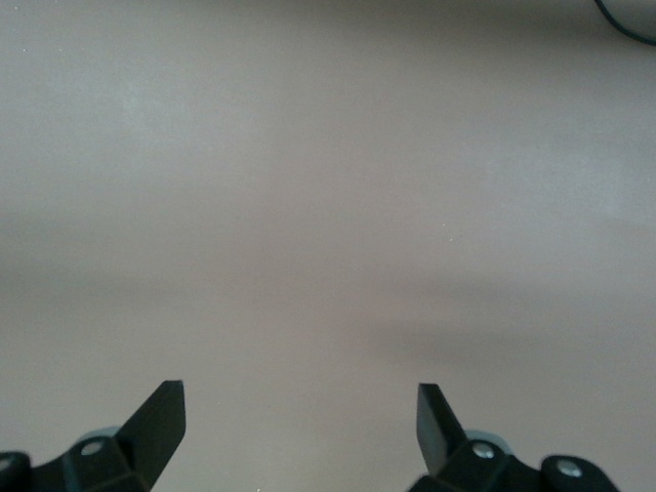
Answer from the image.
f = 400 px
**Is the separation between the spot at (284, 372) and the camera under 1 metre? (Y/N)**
Y

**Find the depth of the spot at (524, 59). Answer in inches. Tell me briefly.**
In camera coordinates, the spot at (524, 59) has a depth of 20.3 inches.

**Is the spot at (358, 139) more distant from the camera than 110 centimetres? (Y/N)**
N

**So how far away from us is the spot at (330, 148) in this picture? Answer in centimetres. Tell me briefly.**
From the viewpoint of this photo, the spot at (330, 148) is 52.7 centimetres away.

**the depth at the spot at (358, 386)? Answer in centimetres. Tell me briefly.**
Seen from the camera, the spot at (358, 386) lies at a depth of 57.6 centimetres.

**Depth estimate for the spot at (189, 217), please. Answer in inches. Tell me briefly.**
From the viewpoint of this photo, the spot at (189, 217) is 21.1 inches away.

